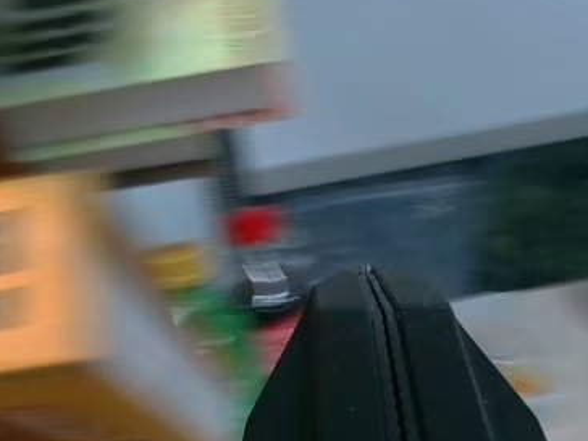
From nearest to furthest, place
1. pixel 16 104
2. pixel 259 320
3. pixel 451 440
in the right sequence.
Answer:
1. pixel 451 440
2. pixel 16 104
3. pixel 259 320

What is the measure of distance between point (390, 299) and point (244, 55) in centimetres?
17.8

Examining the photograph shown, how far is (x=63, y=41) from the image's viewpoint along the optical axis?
0.248 m

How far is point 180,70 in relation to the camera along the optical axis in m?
0.240

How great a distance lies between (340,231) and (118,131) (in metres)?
0.639

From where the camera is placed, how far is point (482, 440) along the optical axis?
6.2cm

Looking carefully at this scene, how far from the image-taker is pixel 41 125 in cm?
24.8

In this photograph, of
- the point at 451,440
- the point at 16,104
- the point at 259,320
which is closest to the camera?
the point at 451,440

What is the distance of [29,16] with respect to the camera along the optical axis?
0.254m

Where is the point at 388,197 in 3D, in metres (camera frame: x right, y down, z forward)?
(0.129, -0.031, 0.874)

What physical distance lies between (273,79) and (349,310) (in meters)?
0.181

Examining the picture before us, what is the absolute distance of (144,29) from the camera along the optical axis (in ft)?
0.814

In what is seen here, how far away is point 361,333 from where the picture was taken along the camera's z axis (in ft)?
0.245

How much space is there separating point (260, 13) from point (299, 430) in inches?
8.28

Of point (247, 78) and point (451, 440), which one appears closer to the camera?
point (451, 440)

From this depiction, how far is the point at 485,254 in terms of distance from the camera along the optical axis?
0.899 meters

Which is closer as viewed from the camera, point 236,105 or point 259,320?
point 236,105

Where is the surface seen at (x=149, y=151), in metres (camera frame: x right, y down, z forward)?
(-0.061, -0.029, 0.271)

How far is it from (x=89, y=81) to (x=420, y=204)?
0.686 m

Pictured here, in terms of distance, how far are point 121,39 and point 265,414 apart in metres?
0.209

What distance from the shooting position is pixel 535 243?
894 mm

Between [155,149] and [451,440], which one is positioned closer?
[451,440]

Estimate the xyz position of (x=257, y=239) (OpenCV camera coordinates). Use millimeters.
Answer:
(-22, 12, 379)
